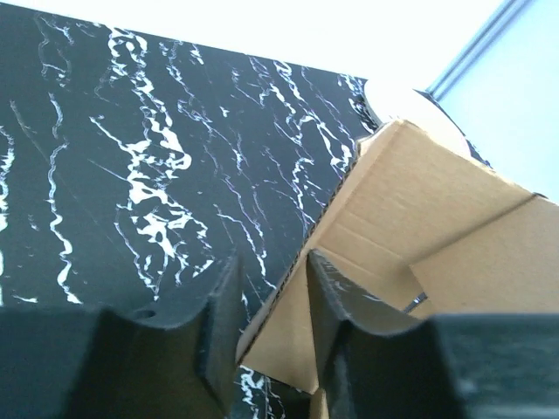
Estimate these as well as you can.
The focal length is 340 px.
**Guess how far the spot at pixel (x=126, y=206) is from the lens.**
Roughly 25.4 centimetres

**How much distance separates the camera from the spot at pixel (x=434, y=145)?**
Roughly 13.0 centimetres

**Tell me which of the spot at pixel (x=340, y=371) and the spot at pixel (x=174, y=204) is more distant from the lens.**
The spot at pixel (x=174, y=204)

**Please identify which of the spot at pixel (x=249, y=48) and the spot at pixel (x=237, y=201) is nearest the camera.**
The spot at pixel (x=237, y=201)

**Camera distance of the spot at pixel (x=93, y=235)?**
Roughly 23.0 centimetres

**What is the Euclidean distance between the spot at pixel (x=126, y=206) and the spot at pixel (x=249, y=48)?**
Roughly 33.4 centimetres

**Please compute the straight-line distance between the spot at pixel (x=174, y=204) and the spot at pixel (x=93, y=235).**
Roughly 6.3 centimetres

